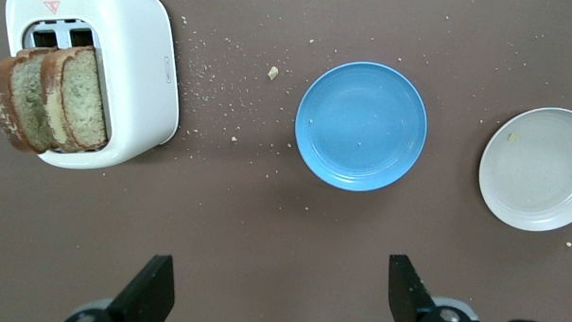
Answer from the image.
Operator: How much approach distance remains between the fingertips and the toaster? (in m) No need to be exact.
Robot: 0.25
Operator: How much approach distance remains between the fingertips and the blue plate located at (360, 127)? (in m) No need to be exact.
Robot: 0.41
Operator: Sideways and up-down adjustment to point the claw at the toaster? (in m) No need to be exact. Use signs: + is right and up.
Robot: -0.26, 0.17
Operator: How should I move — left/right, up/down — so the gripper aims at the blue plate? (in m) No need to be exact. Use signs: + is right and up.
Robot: 0.09, 0.02
